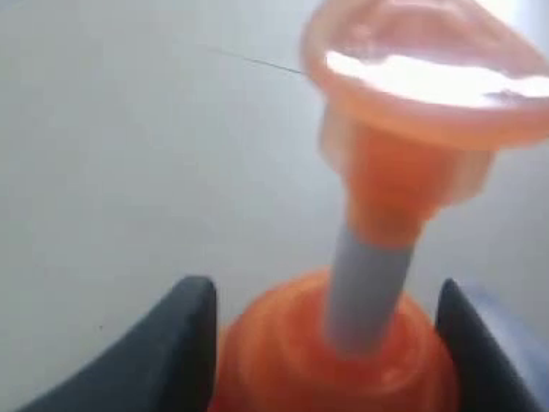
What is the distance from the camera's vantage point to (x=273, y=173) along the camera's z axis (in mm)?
523

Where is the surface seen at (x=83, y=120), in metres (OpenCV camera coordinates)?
(-0.140, -0.064, 0.544)

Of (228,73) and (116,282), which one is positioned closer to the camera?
(116,282)

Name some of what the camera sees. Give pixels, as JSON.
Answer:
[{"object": "orange collar", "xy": [308, 402]}]

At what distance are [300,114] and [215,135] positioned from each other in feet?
0.258

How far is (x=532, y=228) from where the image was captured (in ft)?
1.687

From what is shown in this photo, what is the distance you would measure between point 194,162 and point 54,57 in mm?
174

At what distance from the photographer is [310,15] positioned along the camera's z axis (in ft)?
2.416

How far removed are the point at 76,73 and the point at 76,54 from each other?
29mm

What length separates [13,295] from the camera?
1.360 ft

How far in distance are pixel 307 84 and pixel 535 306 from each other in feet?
0.918

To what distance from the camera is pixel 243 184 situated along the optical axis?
0.509 meters

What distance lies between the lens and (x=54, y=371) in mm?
381

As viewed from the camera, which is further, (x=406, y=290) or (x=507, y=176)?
(x=507, y=176)

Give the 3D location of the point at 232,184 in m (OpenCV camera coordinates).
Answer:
(-0.029, -0.015, 0.508)

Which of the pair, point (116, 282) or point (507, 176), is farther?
point (507, 176)

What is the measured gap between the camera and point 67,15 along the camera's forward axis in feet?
2.165

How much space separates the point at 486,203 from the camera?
530mm
